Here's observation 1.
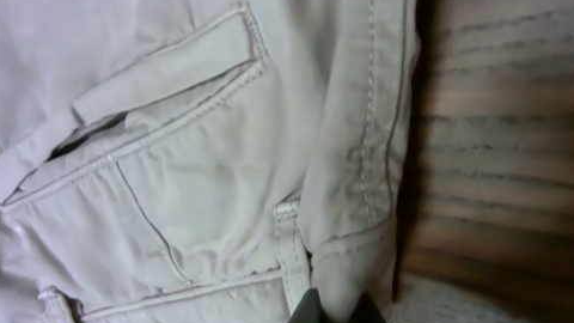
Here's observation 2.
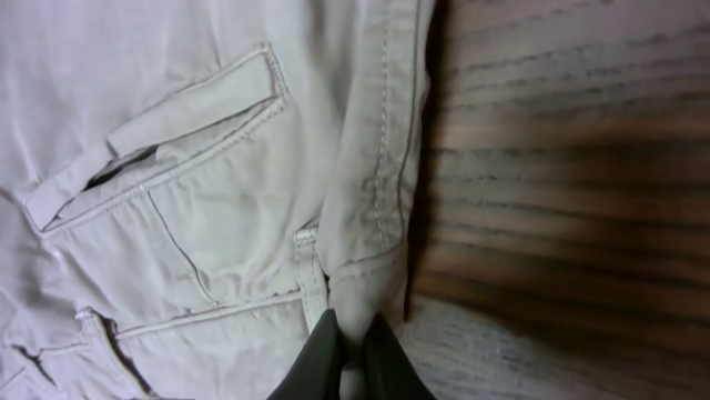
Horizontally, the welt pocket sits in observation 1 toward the left.
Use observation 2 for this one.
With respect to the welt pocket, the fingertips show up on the right side of the frame.
